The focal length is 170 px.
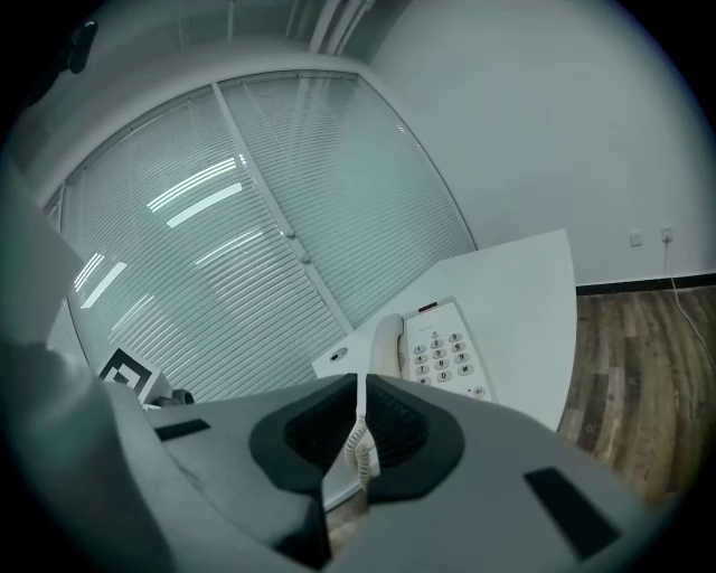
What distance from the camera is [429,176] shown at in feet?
3.139

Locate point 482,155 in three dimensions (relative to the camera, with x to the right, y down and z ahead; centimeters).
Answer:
(73.6, -79.2, 72.4)

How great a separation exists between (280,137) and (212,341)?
2.965 feet

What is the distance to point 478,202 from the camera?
906 millimetres

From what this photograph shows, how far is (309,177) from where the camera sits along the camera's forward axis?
0.636 m

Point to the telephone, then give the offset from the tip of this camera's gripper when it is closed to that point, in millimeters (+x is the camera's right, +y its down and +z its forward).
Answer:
(436,348), offset (124, 40, 129)

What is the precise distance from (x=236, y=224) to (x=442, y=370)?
71.9cm

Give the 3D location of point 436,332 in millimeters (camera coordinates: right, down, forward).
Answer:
(126, 75, 258)

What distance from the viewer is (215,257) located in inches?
18.67

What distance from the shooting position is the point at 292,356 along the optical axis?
0.552 metres

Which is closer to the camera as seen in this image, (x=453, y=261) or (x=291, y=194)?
(x=291, y=194)

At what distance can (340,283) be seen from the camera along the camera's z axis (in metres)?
0.657

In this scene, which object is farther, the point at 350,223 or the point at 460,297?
the point at 350,223

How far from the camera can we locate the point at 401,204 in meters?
0.823

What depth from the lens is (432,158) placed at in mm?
965

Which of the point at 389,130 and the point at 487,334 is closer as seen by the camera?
the point at 487,334

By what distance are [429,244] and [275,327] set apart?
0.837 meters

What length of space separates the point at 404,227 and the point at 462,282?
1.456 ft
